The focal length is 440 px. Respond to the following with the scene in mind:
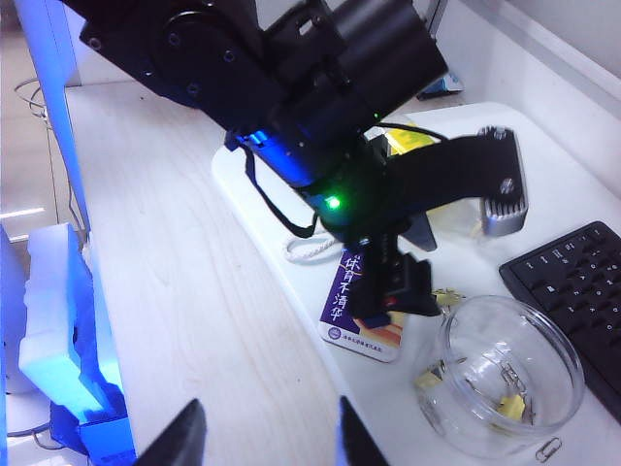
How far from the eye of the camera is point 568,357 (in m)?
0.325

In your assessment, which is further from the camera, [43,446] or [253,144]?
[43,446]

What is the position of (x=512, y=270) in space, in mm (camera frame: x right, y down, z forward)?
(187, 37, 422)

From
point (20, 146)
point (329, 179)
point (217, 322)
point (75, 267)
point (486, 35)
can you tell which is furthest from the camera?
point (20, 146)

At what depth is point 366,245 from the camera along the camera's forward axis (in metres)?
0.290

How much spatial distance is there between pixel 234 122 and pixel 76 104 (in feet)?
1.554

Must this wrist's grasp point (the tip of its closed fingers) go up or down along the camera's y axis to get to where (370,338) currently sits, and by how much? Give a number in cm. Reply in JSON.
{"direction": "down", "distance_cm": 5.1}

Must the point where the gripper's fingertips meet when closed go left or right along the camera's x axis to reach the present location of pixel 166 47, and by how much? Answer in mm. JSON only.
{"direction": "left", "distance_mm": 54}

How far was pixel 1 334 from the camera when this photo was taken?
67.4 centimetres

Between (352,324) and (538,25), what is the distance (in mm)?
519

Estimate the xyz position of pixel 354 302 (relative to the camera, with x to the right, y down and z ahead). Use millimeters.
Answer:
(25, 46, 286)

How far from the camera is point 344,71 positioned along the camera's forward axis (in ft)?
0.677

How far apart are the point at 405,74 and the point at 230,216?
0.333m

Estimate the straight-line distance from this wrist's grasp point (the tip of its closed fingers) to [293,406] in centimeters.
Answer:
30.6

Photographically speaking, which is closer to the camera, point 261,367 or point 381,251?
point 381,251

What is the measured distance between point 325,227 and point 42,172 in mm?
1610

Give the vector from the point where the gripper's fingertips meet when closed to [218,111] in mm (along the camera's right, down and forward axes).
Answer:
(-38, -95, 115)

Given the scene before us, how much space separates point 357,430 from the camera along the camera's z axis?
3.31 inches

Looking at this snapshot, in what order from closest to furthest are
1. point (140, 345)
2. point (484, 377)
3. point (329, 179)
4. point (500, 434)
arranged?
point (329, 179)
point (500, 434)
point (484, 377)
point (140, 345)

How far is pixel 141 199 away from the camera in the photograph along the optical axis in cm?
49.9

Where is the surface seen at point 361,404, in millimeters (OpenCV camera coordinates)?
(34, 130, 333)

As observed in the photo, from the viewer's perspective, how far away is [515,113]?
653 mm

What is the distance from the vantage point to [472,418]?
1.078 feet

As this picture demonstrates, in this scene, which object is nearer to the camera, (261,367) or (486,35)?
(261,367)

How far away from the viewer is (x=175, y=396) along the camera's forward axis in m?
0.369

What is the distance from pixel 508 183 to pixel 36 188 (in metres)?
1.648

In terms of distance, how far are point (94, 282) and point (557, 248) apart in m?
0.690
